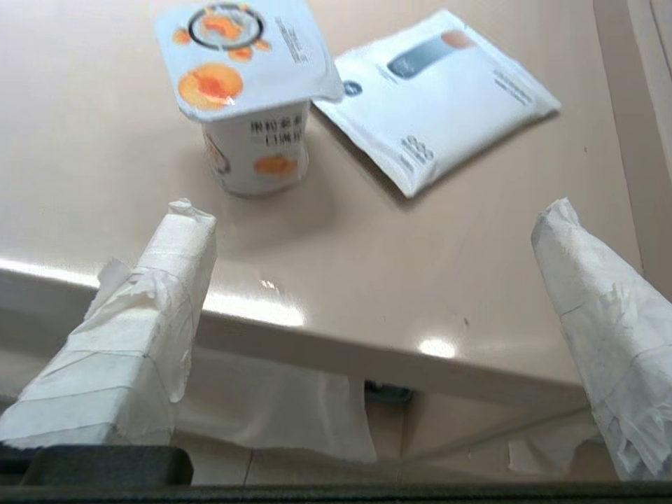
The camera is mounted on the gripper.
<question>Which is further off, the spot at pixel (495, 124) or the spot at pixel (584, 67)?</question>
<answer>Looks like the spot at pixel (584, 67).</answer>
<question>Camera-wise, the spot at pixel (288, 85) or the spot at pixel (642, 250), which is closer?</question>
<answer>It looks like the spot at pixel (288, 85) is nearer.</answer>
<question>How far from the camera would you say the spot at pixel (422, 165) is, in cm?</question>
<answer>Approximately 22.2 cm.</answer>
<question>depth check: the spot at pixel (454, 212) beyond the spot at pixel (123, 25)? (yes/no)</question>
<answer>No</answer>
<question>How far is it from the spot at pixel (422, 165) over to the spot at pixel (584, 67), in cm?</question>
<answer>Roughly 15.0 cm.</answer>
